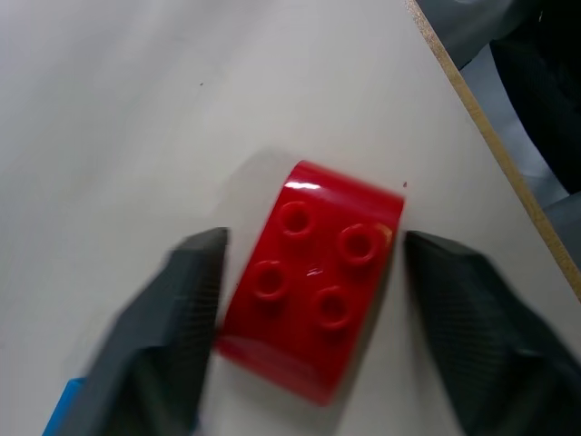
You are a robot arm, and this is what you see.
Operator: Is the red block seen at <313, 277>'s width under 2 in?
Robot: yes
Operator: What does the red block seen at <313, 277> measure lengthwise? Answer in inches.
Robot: 2 in
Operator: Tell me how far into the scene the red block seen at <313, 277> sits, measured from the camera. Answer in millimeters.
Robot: 85 mm
